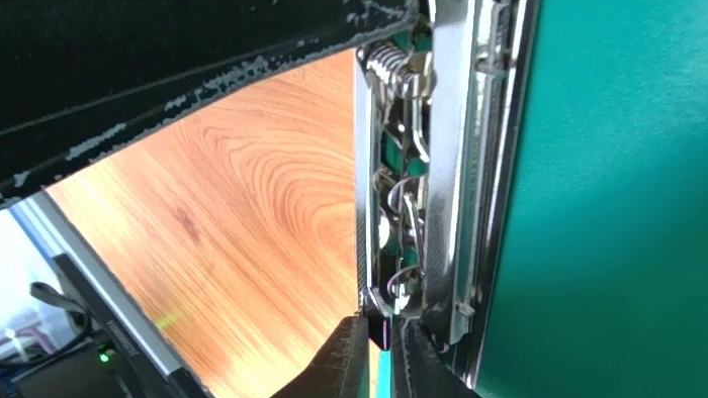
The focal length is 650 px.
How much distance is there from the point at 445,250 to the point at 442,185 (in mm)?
14

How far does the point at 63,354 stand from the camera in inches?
16.14

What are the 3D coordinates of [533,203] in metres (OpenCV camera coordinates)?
(0.030, 0.001, 0.109)

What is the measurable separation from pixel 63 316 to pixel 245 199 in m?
0.32

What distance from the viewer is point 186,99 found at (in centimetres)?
9.6

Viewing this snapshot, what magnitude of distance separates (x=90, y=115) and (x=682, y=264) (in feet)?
0.28

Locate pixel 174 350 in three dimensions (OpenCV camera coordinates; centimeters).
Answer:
(-10.1, 8.5, 36.5)

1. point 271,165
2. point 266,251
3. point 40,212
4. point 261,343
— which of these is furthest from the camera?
point 40,212

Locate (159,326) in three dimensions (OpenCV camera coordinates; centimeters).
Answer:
(-10.4, 6.9, 34.9)

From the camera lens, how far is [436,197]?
0.396ft

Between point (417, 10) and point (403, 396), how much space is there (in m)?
0.06

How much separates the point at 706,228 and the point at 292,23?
0.215ft

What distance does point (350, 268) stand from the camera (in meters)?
0.17

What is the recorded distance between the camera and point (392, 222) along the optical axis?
132 mm

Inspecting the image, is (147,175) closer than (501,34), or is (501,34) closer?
(501,34)

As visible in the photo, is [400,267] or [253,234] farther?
[253,234]

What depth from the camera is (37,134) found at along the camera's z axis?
92 millimetres

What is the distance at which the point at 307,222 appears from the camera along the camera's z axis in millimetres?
174

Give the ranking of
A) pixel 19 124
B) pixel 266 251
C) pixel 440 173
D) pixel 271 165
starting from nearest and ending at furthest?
1. pixel 19 124
2. pixel 440 173
3. pixel 271 165
4. pixel 266 251

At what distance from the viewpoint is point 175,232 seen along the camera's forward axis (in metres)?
0.27

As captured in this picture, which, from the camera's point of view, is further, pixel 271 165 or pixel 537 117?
pixel 271 165

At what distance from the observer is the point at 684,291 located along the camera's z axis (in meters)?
0.09

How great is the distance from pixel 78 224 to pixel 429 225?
0.32 m
